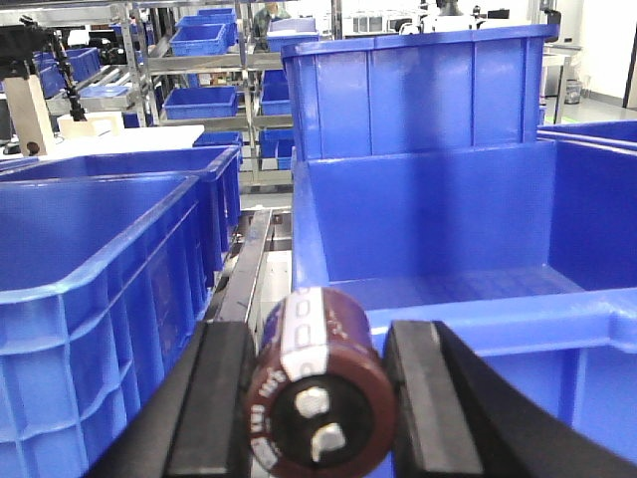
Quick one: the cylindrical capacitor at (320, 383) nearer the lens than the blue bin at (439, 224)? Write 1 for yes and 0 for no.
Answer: 1
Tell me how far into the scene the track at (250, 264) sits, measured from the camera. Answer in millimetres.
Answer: 761
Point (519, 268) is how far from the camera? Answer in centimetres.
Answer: 64.0
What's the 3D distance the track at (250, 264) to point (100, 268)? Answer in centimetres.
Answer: 49.1
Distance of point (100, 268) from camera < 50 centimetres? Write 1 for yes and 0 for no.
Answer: 1
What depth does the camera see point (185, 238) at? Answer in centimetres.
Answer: 53.9
